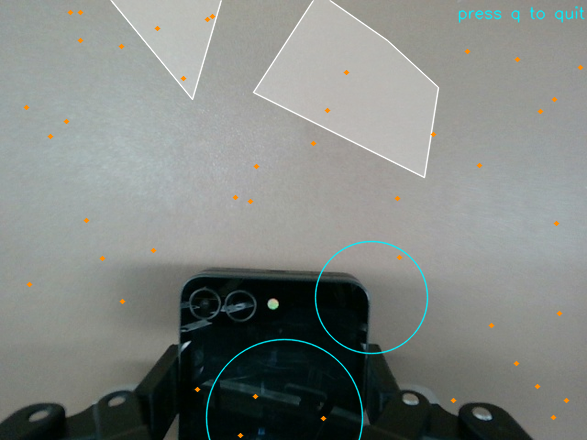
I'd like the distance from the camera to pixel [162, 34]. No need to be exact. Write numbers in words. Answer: Seventeen centimetres.
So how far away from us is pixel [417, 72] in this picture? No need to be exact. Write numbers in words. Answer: Nineteen centimetres.
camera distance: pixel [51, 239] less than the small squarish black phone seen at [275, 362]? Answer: No.
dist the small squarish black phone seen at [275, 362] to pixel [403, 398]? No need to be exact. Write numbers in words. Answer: Five centimetres.
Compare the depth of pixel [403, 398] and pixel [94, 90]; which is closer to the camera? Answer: Pixel [403, 398].
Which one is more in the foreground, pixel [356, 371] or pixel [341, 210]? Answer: Pixel [356, 371].
